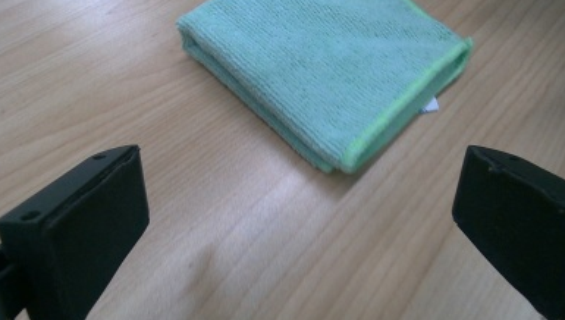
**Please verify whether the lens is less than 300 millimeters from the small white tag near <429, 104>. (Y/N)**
Y.

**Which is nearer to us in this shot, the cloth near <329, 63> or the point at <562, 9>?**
The cloth near <329, 63>.

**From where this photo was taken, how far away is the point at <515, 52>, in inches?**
8 inches.

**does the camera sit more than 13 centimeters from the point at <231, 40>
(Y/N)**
Y.

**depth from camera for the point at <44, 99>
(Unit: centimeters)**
17 centimeters.

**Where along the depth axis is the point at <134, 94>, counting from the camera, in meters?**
0.17 meters.

